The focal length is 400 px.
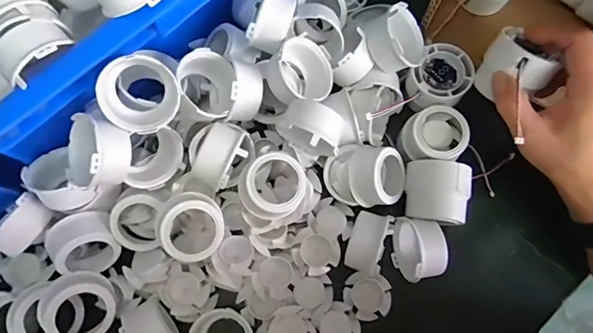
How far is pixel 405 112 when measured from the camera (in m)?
0.388

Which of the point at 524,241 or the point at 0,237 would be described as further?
the point at 524,241

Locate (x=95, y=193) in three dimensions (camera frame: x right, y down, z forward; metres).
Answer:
(-0.161, 0.022, 0.320)

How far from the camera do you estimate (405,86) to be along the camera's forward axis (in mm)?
373

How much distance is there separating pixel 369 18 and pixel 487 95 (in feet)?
0.423

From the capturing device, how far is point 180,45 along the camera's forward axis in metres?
0.373

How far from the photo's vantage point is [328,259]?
34.0cm

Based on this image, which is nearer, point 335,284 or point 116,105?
point 116,105

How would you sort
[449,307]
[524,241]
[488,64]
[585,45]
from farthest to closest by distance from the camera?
[449,307], [524,241], [488,64], [585,45]

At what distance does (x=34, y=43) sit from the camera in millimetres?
267

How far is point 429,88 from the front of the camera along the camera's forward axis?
35.0 cm

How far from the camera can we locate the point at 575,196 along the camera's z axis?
0.317 metres

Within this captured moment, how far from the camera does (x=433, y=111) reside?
0.351 metres

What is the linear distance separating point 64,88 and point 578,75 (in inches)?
14.58

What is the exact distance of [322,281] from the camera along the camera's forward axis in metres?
0.350

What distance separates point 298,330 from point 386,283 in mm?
85

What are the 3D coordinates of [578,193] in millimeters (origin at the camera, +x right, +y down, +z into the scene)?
(222, 21, 314)

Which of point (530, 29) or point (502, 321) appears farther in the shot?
point (530, 29)

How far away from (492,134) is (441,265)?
135 mm

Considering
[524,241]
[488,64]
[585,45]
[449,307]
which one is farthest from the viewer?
[449,307]

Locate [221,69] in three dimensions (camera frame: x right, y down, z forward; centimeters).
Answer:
(-6.2, -8.1, 33.1)

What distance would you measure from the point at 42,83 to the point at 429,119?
11.86 inches

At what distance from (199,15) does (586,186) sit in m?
0.351
